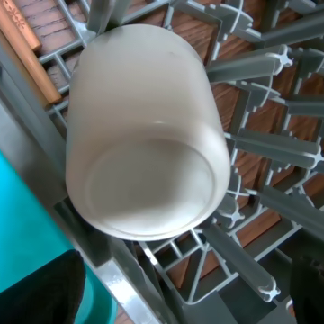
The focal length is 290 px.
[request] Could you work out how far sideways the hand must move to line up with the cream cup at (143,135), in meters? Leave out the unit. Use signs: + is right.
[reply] -0.013
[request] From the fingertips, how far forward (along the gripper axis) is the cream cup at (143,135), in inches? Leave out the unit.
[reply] 0.5
